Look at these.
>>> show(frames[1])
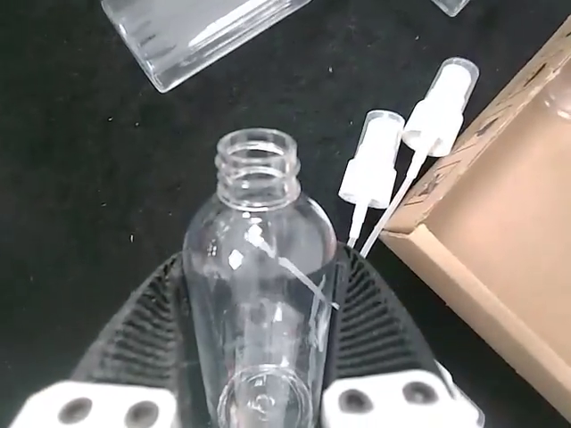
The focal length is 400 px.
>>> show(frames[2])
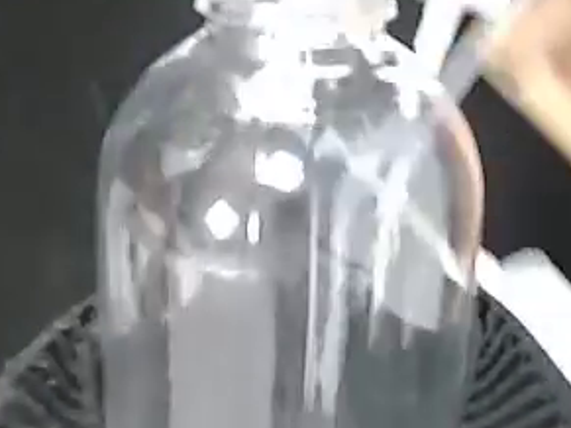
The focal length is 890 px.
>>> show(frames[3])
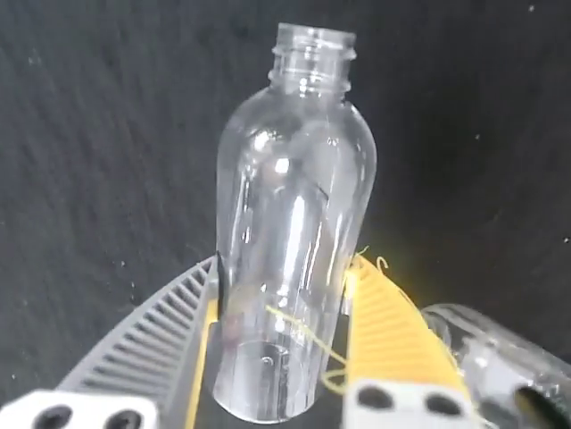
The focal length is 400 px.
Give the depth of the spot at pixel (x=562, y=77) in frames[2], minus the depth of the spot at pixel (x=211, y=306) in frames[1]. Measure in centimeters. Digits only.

9.5

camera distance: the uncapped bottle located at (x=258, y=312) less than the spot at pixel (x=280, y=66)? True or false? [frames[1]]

True

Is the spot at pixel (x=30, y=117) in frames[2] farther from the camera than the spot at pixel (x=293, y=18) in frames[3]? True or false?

True

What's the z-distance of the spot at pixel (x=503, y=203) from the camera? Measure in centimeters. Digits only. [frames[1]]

19.1

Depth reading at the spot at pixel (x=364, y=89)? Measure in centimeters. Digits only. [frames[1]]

19.2

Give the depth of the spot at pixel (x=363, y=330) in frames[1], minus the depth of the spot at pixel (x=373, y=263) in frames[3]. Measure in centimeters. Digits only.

-5.3

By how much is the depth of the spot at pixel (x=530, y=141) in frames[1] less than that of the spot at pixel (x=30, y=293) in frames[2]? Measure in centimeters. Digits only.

3.2

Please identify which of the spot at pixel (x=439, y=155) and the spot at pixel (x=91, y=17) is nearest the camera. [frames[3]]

spot at pixel (x=91, y=17)

